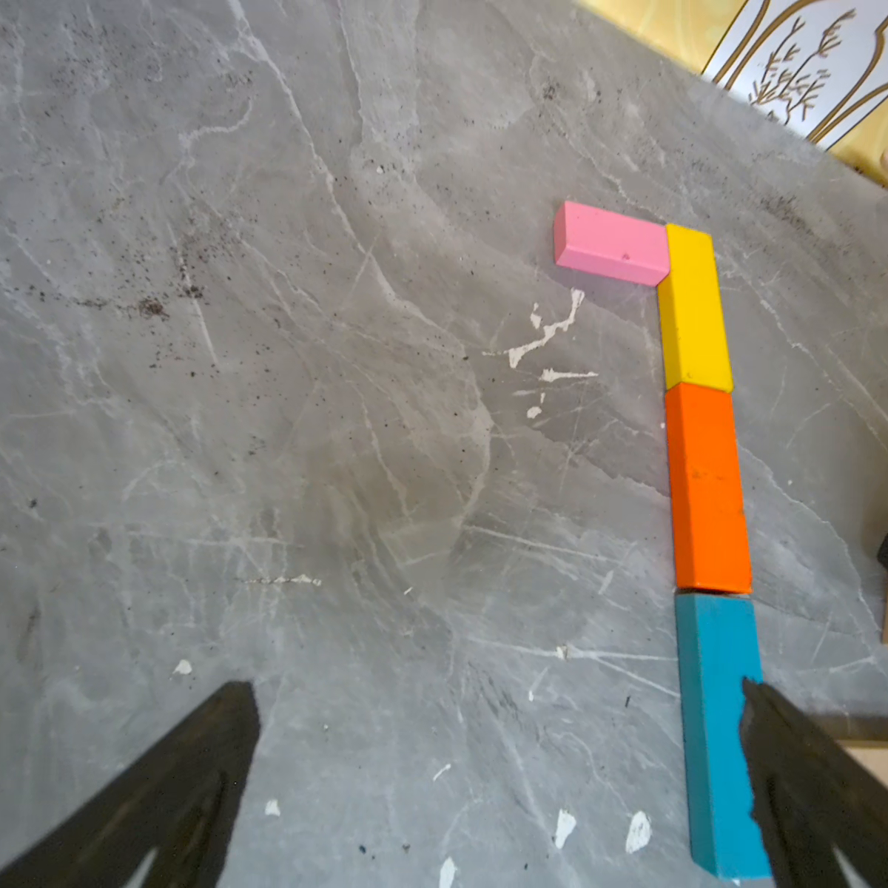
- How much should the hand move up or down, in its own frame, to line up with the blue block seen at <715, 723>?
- down: 0.092 m
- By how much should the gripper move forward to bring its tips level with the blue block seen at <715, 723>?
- 0.060 m
